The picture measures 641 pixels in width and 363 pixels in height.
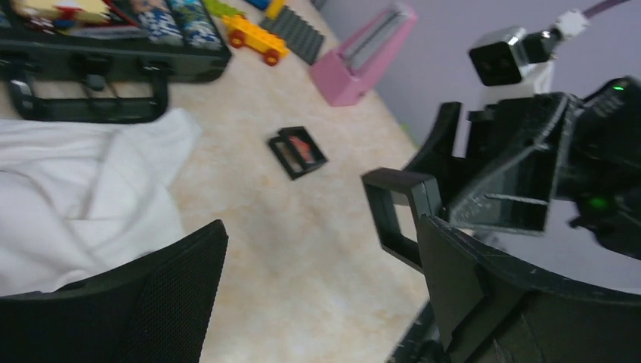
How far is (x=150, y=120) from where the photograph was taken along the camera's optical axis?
364 mm

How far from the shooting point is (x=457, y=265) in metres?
0.107

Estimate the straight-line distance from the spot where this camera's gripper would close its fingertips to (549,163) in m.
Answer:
0.176

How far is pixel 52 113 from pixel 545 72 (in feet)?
1.414

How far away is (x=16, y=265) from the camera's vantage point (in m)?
0.241

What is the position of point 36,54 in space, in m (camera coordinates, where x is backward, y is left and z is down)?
(-0.289, 0.258, -0.114)

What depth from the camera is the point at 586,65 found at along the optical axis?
58.1 cm

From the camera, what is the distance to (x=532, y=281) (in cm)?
8.0

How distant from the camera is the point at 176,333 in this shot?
9.6 centimetres

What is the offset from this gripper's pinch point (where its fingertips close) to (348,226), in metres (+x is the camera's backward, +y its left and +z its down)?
(-0.337, -0.034, 0.047)

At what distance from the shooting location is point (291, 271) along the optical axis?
1.277 ft

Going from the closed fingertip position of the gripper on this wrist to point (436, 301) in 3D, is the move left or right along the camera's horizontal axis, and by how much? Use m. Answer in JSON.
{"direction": "right", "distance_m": 0.043}

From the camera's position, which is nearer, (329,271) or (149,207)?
(149,207)

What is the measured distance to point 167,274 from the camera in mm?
90

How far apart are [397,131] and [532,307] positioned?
0.691 metres

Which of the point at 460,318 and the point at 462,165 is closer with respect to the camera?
the point at 460,318

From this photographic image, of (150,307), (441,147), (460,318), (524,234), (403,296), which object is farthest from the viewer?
(403,296)

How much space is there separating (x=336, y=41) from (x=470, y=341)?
86.3 cm

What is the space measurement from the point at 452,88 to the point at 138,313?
2.526 feet

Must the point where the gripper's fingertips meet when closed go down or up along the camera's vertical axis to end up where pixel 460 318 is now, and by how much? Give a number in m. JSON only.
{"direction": "down", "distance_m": 0.024}

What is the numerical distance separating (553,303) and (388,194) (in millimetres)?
200

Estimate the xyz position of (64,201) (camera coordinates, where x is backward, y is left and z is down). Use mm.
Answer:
(-266, 215, 16)

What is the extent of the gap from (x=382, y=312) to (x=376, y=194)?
253 millimetres

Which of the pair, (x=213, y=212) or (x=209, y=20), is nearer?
(x=213, y=212)

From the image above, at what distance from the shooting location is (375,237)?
51.2 cm

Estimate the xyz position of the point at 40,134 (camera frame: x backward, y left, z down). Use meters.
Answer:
(-0.283, 0.250, -0.041)

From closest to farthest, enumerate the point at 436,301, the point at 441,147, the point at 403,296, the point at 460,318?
the point at 460,318
the point at 436,301
the point at 441,147
the point at 403,296
